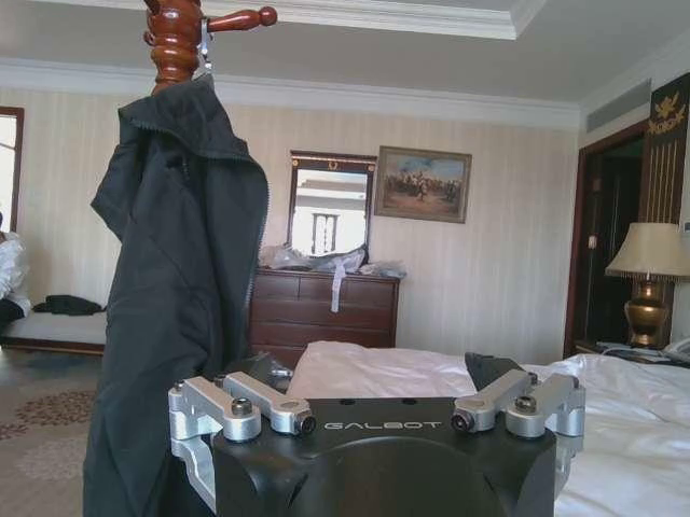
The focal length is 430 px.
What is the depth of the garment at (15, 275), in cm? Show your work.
Actual size ≈ 49.2 cm
Edge pixels: (15, 234), (15, 303)
Apparent size = 303 - 234 = 69 px
Depth = focal length · actual size / apparent size = 430 · 49.2 / 69 = 306.6 cm
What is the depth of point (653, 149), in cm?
280.7
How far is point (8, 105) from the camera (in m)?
3.70
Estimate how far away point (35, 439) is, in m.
2.07
